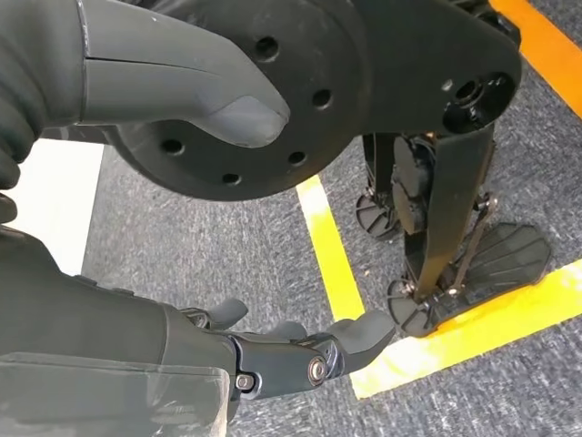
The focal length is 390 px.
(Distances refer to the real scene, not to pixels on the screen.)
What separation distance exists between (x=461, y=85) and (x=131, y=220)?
4.413 ft

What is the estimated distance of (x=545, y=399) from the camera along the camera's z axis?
488 millimetres

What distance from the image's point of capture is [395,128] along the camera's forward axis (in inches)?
10.42

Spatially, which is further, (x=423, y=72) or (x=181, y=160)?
(x=423, y=72)

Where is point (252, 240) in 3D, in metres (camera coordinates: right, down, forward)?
(-0.094, 0.054, 0.952)

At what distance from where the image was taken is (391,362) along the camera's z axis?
62.6 centimetres

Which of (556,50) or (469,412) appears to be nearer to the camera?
(469,412)

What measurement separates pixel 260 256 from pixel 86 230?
3.324 feet

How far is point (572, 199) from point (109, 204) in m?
1.529

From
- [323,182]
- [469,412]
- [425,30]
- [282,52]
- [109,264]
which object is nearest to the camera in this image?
[282,52]

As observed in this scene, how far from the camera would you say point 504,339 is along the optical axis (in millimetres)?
541

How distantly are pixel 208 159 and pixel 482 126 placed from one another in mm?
213

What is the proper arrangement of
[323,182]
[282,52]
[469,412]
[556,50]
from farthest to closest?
[323,182] → [556,50] → [469,412] → [282,52]

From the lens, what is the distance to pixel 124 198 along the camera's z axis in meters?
1.522

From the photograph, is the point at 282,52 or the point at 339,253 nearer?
the point at 282,52

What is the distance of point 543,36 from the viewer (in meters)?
0.689

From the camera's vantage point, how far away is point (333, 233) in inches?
31.66

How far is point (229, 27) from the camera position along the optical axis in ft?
0.464

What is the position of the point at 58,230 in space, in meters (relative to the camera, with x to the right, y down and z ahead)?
(-0.900, 0.048, 1.497)

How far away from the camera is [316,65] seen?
160mm

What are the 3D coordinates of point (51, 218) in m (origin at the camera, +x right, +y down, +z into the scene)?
(-0.931, -0.002, 1.501)

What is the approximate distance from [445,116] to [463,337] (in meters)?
0.416

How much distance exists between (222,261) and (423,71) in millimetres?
821
